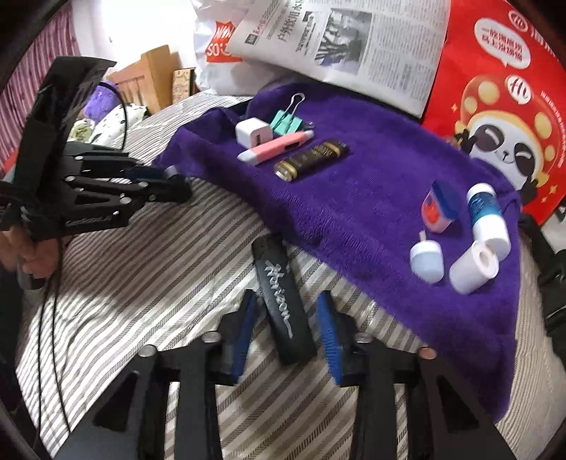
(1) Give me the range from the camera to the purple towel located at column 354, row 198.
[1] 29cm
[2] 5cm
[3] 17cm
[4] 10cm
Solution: 3
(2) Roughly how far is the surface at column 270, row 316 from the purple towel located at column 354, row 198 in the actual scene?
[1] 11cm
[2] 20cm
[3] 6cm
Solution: 1
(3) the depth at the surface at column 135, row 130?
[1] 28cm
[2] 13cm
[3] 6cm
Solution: 1
